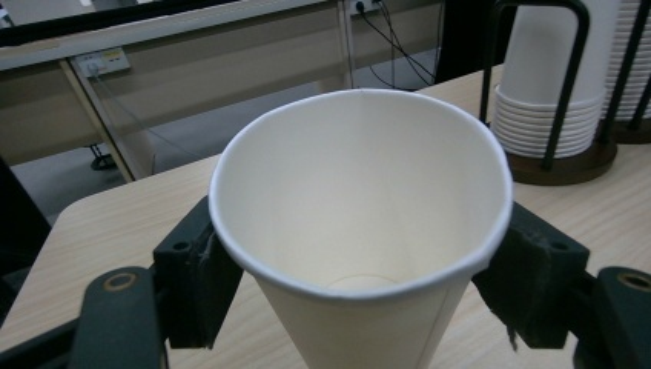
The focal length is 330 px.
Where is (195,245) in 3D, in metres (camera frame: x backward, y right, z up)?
(-0.069, -0.027, -0.013)

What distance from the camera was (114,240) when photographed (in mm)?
281

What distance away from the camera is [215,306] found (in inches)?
3.04

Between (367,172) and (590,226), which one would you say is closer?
(367,172)

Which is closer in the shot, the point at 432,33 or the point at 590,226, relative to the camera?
the point at 590,226

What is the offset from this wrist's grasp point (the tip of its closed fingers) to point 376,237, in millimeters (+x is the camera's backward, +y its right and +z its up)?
(-16, 10, -14)

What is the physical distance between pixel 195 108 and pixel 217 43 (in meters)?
0.314

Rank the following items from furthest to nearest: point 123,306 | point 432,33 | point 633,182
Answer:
point 432,33 > point 633,182 > point 123,306

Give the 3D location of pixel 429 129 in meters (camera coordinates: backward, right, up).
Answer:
(-0.086, 0.027, 0.014)

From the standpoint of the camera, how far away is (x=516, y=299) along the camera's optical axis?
0.073m

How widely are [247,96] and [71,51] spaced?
2.334 ft

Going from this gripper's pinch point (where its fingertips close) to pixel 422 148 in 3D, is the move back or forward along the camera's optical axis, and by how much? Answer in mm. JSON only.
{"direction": "back", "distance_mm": 22}

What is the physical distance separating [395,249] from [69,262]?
0.273 m

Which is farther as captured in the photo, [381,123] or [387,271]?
[387,271]

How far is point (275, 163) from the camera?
91 mm

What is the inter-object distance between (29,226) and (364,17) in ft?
5.247

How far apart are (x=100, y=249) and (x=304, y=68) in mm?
1532

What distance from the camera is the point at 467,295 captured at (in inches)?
7.42

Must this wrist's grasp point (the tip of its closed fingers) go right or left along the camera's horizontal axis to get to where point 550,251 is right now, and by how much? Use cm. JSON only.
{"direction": "right", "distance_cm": 3.3}

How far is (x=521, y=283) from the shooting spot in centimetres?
7.1

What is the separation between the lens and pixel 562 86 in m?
0.219

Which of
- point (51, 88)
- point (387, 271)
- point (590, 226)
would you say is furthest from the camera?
point (51, 88)

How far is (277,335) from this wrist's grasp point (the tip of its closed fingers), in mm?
112

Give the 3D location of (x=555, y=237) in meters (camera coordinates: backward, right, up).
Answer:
(-0.067, 0.047, -0.011)

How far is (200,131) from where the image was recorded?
7.328 ft

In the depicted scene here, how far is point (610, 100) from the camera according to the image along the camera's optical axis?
10.11 inches

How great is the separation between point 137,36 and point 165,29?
11.0cm
